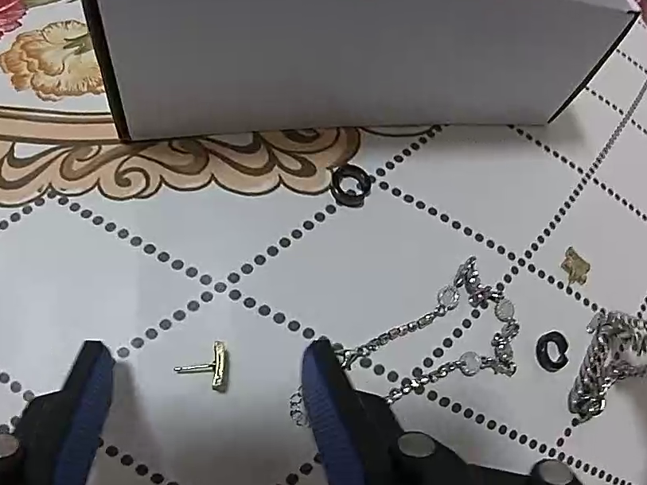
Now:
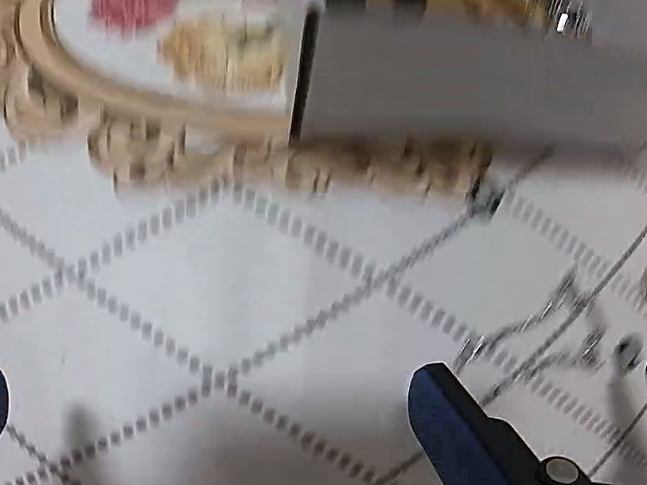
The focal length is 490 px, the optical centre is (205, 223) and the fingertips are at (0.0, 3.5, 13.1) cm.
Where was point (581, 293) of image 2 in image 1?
[484, 286]
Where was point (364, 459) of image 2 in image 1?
out of view
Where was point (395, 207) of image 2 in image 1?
[240, 206]
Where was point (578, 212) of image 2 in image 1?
[473, 196]
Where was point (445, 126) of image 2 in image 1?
[293, 108]
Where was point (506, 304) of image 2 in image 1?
[387, 307]
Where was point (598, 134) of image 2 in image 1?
[492, 106]
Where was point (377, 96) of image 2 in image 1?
[195, 82]
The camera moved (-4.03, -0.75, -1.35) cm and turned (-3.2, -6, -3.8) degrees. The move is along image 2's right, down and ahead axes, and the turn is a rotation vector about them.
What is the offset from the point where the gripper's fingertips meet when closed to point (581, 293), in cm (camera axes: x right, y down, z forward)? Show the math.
In image 1: (484, 286)
Lens distortion: too large to triangulate
Depth by eye ≈ 14.7 cm
Right of the camera ≈ 14.6 cm
Down from the camera ≈ 2.7 cm
Offset = (right, down, depth) − fingertips = (14.6, 2.7, 14.7) − (0.0, 3.5, 13.1) = (14.6, -0.8, 1.6) cm
If I closed now, would that point be between the fingertips? no
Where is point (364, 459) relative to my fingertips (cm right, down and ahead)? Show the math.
In image 1: out of view, so can't triangulate
Depth by eye ≈ 13.6 cm
Right of the camera ≈ 5.0 cm
Down from the camera ≈ 7.4 cm
Offset = (right, down, depth) − fingertips = (5.0, 7.4, 13.6) − (0.0, 3.5, 13.1) = (5.0, 3.9, 0.5) cm
If I closed now, would that point be between the fingertips? no
